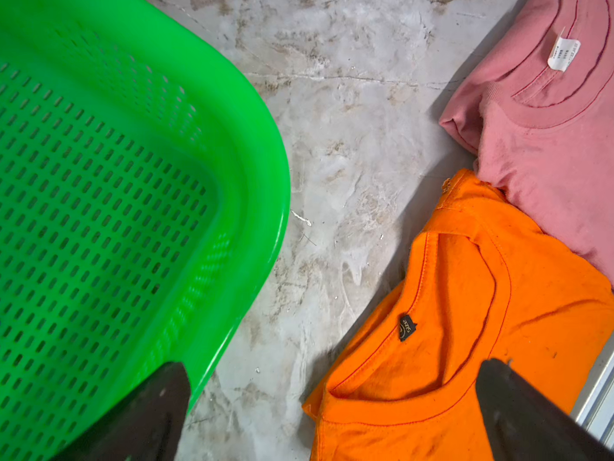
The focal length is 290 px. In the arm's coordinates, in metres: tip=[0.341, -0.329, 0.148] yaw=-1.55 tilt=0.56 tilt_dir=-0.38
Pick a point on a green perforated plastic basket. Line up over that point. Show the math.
Green perforated plastic basket: at (106, 190)
Where the gripper would land: (295, 287)
Error right in the picture ≈ -0.123 m
Error up in the picture ≈ 0.066 m
Picture right, in the arm's axes = (cos(yaw), sin(yaw)) = (cos(-1.55), sin(-1.55)) = (0.021, -1.000)
Picture up, in the arm's axes = (-sin(yaw), cos(yaw)) = (1.000, 0.021)
Move = error right × picture right + error up × picture up = -0.123 × (0.021, -1.000) + 0.066 × (1.000, 0.021) = (0.063, 0.124) m
Target = tip + move = (0.341, -0.329) + (0.063, 0.124) = (0.404, -0.205) m
Distance to move = √(0.063² + 0.124²) = 0.139 m
Lined up before the move (within 0.02 m)? 0.139 ≥ 0.02, so no
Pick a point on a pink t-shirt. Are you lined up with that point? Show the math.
Pink t-shirt: at (589, 145)
Where the gripper would land: (295, 287)
Error right in the picture ≈ 0.260 m
Error up in the picture ≈ 0.109 m
Picture right, in the arm's axes = (cos(yaw), sin(yaw)) = (cos(-1.55), sin(-1.55)) = (0.021, -1.000)
Picture up, in the arm's axes = (-sin(yaw), cos(yaw)) = (1.000, 0.021)
Move = error right × picture right + error up × picture up = 0.260 × (0.021, -1.000) + 0.109 × (1.000, 0.021) = (0.114, -0.258) m
Target = tip + move = (0.341, -0.329) + (0.114, -0.258) = (0.455, -0.587) m
Distance to move = √(0.114² + (-0.258)²) = 0.282 m
Lined up (within 0.02 m)? 0.282 ≥ 0.02, so no
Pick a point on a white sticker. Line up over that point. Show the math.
White sticker: at (565, 47)
Where the gripper would land: (295, 287)
Error right in the picture ≈ 0.225 m
Error up in the picture ≈ 0.183 m
Picture right, in the arm's axes = (cos(yaw), sin(yaw)) = (cos(-1.55), sin(-1.55)) = (0.021, -1.000)
Picture up, in the arm's axes = (-sin(yaw), cos(yaw)) = (1.000, 0.021)
Move = error right × picture right + error up × picture up = 0.225 × (0.021, -1.000) + 0.183 × (1.000, 0.021) = (0.188, -0.221) m
Target = tip + move = (0.341, -0.329) + (0.188, -0.221) = (0.529, -0.550) m
Distance to move = √(0.188² + (-0.221)²) = 0.290 m
Lined up before the move (within 0.02 m)? 0.290 ≥ 0.02, so no
